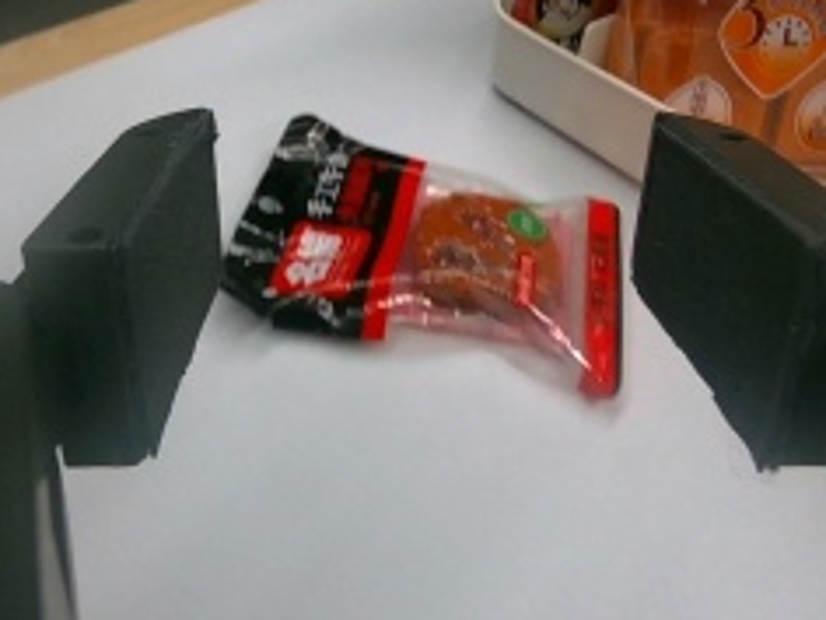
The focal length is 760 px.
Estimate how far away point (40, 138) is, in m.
0.357
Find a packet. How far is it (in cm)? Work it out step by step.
Pixel: (383, 243)
Edge pixels: (246, 208), (619, 316)
Span in the image = sqrt((619 - 246)^2 + (316 - 208)^2) = 388 px
Actual span ≈ 15.5 cm
Depth = focal length * actual span / span in the image = 760 * 15.5 / 388 = 30.4 cm
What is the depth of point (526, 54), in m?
0.379
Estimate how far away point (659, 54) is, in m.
0.340
